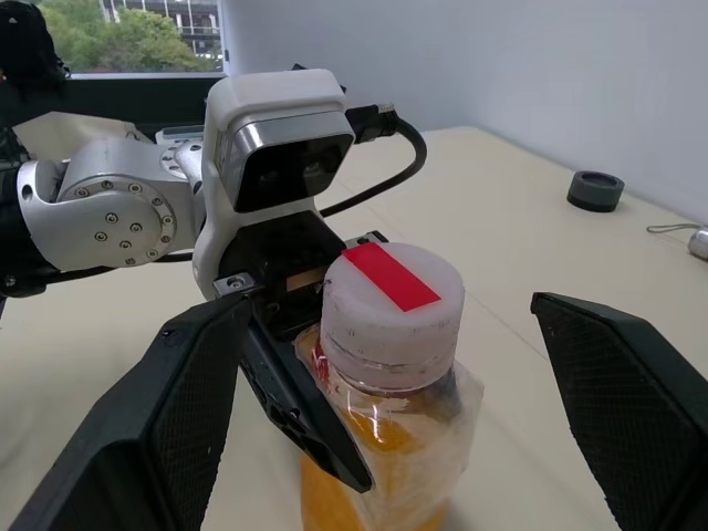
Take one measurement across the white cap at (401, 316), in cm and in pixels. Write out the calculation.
Actual size ≈ 3.4 cm
Edges: (323, 309), (460, 323)
Apparent size = sqrt((460 - 323)^2 + (323 - 309)^2) = 138 px
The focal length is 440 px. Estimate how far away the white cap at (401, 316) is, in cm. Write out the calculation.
Depth = focal length * actual size / apparent size = 440 * 3.4 / 138 = 10.8 cm
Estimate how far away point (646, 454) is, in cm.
6.6
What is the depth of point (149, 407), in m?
0.060
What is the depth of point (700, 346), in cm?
36.3
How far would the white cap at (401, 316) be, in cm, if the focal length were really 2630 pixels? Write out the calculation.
Depth = focal length * actual size / apparent size = 2630 * 3.4 / 138 = 64.8 cm
